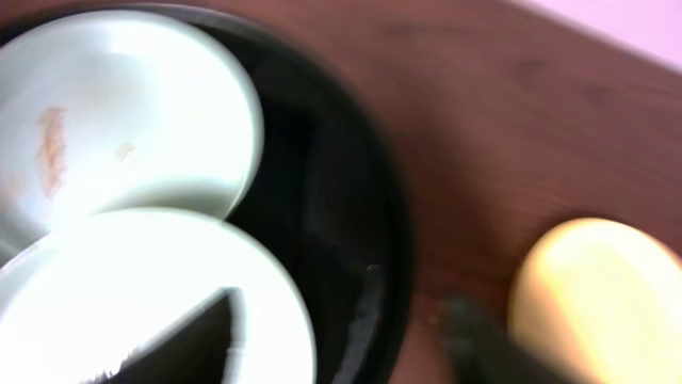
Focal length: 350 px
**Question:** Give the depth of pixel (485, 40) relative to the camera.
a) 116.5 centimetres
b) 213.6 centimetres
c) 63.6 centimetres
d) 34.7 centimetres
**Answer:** d)

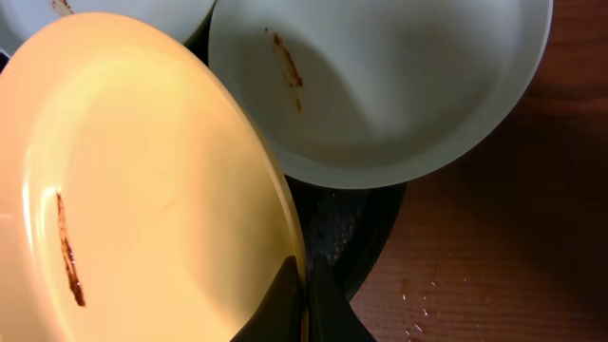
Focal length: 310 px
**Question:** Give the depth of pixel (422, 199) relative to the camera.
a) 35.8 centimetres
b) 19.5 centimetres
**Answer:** b)

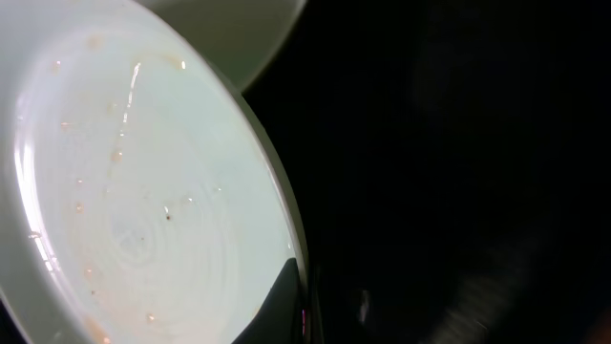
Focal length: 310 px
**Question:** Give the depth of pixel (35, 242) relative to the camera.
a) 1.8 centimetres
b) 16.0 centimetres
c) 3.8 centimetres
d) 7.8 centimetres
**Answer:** b)

